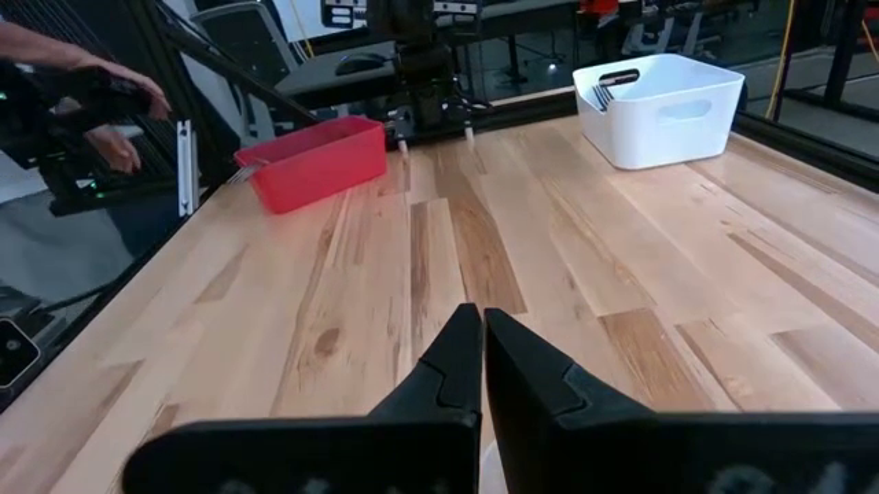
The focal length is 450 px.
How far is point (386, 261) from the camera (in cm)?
43.0
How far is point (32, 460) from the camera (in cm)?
29.1
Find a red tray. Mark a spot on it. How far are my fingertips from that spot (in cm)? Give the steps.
Where the fingertips would meet: pixel (490, 321), depth ~ 10.9 cm
Red tray: pixel (324, 158), depth ~ 57.3 cm
Ahead = object depth - fingertip depth = 57.3 - 10.9 = 46.4 cm
Right of the fingertips ~ -17.0 cm
Down from the fingertips ~ -13.2 cm
Total distance = sqrt(ahead**2 + right**2 + down**2) = sqrt(46.4**2 + (-17.0)**2 + (-13.2)**2) = 51.1 cm
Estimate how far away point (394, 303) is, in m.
0.369
